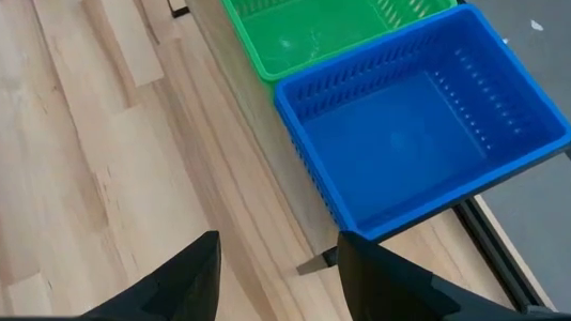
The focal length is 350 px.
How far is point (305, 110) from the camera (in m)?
0.259
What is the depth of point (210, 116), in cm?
46.2
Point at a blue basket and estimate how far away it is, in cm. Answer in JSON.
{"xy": [420, 117], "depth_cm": 27.6}
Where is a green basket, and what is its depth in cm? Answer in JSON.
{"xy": [299, 26], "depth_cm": 31.9}
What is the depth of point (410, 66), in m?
0.272
